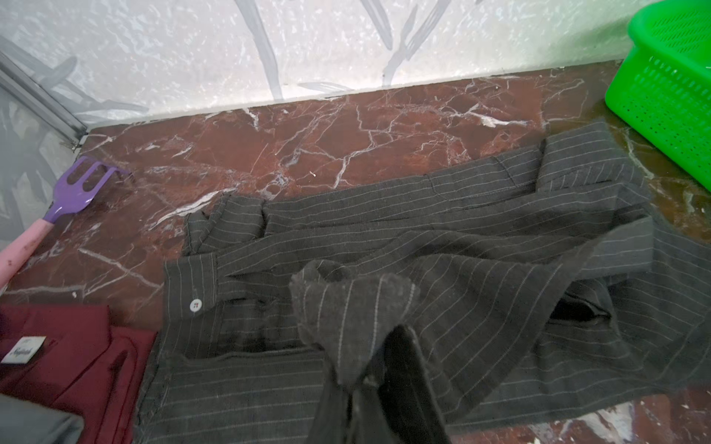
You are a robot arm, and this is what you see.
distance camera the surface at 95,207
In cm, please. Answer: around 36.4 cm
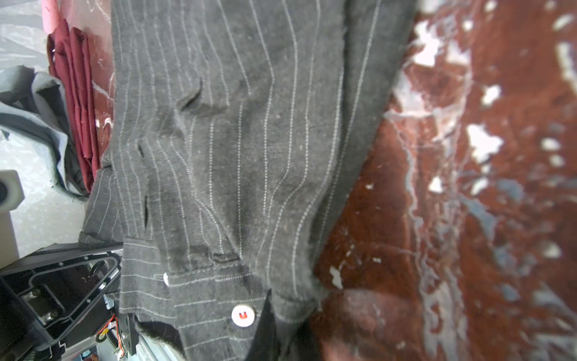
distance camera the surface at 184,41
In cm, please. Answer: around 11.6 cm
